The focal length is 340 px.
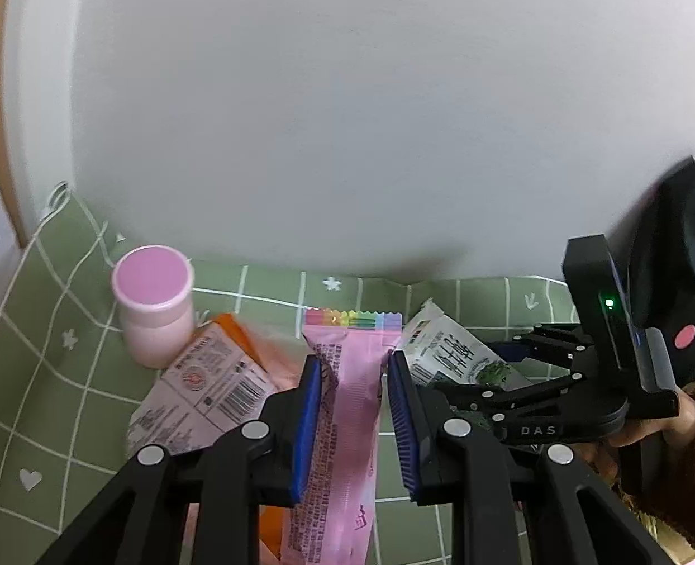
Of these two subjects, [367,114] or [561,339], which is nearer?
[367,114]

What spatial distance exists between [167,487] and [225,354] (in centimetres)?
16.2

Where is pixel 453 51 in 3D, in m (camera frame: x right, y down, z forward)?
(0.060, -0.134, 0.158)

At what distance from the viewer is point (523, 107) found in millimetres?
185

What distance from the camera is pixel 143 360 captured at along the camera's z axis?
18.4 centimetres

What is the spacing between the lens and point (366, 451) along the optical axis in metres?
0.11

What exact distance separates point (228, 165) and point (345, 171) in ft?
0.25

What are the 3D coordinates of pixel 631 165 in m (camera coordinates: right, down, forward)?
(0.253, -0.107, 0.215)

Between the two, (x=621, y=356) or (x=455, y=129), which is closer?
(x=621, y=356)

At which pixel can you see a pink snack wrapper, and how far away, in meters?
(346,430), 0.109 meters

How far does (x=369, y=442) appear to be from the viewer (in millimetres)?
109

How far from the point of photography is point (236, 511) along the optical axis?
53 millimetres

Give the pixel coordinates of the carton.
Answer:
[446, 351]

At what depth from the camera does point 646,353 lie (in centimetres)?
14.0

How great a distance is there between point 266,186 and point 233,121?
0.166ft

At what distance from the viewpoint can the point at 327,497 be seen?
0.10 m

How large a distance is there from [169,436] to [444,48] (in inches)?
10.82

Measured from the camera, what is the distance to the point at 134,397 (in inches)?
6.87

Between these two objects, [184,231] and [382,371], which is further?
[184,231]
